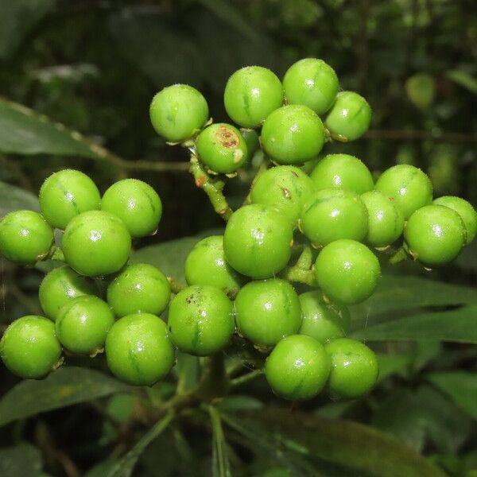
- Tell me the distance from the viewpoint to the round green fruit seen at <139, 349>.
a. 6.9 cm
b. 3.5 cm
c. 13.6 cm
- c.
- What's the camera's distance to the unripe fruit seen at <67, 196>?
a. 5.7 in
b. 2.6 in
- a.
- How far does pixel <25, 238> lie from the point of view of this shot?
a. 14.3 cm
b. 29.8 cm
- a.
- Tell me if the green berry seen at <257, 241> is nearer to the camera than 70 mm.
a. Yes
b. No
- b.
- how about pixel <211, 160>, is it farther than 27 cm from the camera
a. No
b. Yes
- a.
